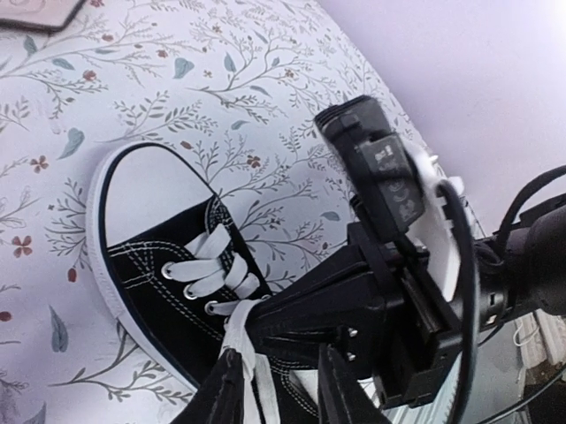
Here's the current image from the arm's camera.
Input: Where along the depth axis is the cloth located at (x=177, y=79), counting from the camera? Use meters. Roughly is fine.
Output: The depth is 0.24 meters.
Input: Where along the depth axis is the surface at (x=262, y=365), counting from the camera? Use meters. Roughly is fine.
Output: The depth is 0.16 meters.
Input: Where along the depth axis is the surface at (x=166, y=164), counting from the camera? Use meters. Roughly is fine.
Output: The depth is 0.16 meters.
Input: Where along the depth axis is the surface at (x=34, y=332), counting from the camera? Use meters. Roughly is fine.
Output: The depth is 0.12 meters.
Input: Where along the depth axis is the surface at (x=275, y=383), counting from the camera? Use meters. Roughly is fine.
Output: The depth is 0.16 meters.
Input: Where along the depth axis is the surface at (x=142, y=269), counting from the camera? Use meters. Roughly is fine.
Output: The depth is 0.14 meters.
